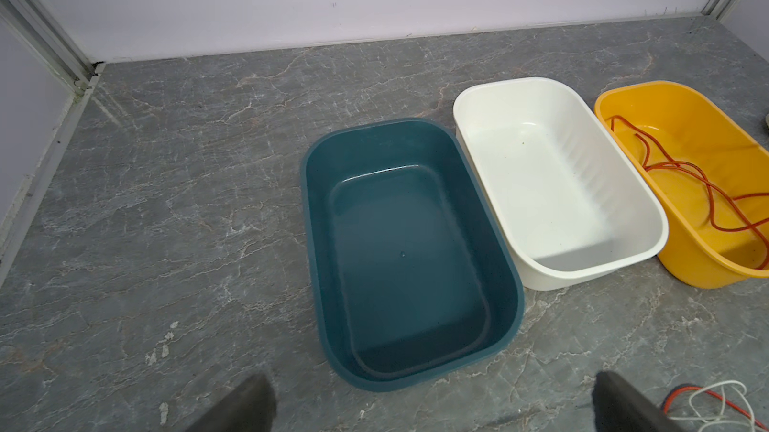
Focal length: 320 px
Q: For the part of the white tray at pixel 581,216 to be kept by the crop, which half of the frame should be trimmed off, left or right?
A: left
Q: In a 1x2 grid whose cells are indexed by increasing x, which cell contains the white tray at pixel 581,216, column 0 or column 1?
A: column 1
